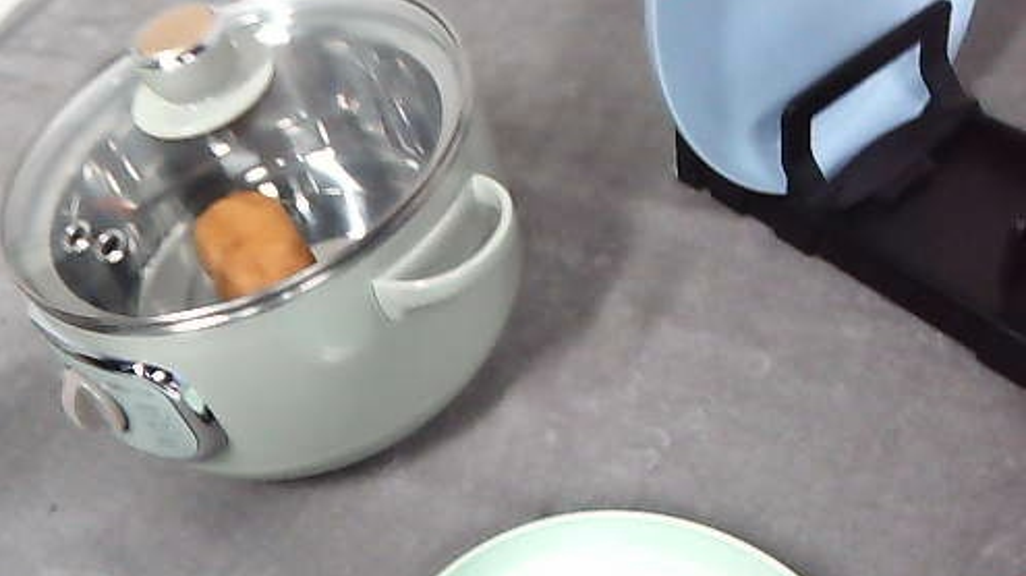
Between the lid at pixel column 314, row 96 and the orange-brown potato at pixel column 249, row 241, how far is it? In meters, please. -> 0.112 meters
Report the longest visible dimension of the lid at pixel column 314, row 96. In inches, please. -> 9.3 inches
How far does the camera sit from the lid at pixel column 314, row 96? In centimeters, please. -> 52.4 centimeters
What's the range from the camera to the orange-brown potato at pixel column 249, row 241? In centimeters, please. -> 46.5 centimeters
